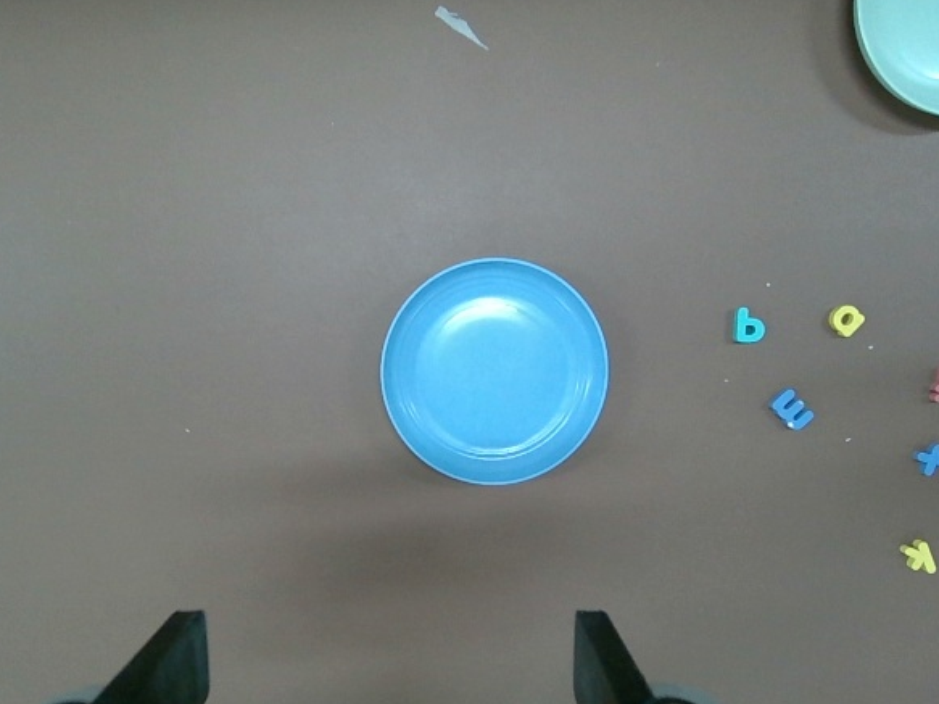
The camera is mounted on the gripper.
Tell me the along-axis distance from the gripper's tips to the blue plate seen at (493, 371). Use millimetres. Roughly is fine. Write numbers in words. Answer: three hundred ninety-nine millimetres
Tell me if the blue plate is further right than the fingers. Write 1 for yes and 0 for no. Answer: 1
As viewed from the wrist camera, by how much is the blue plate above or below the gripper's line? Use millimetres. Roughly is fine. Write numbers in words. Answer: up forty-three millimetres
